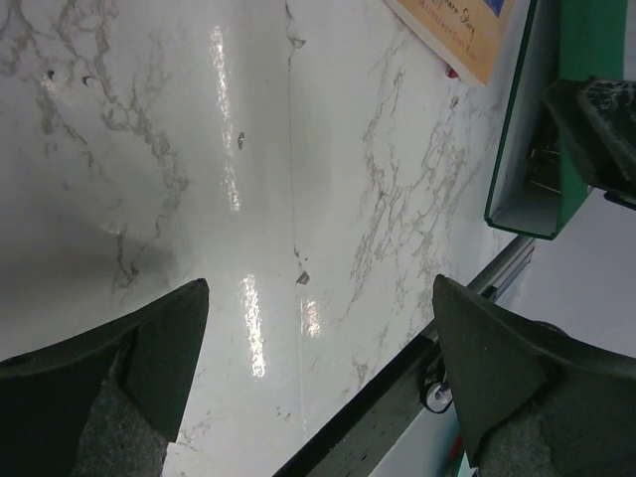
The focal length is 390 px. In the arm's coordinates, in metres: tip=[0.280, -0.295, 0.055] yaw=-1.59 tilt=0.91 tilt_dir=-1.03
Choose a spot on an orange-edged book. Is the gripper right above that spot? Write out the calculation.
Orange-edged book: pixel (462, 30)
Spot straight below the gripper: (245, 251)
Gap right in the image ~ 0.148 m
Gap up in the image ~ 0.094 m
Image right, in the arm's axes = (cos(yaw), sin(yaw)) = (cos(-1.59), sin(-1.59)) = (-0.019, -1.000)
Image up, in the arm's axes = (-sin(yaw), cos(yaw)) = (1.000, -0.019)
Move = gap right * image right + gap up * image up = 0.148 * (-0.019, -1.000) + 0.094 * (1.000, -0.019) = (0.091, -0.150) m
Goal = tip + move = (0.280, -0.295) + (0.091, -0.150) = (0.371, -0.445) m
Length of the move = sqrt(0.091**2 + (-0.150)**2) = 0.175 m
Lined up (within 0.02 m)? 0.175 >= 0.02, so no
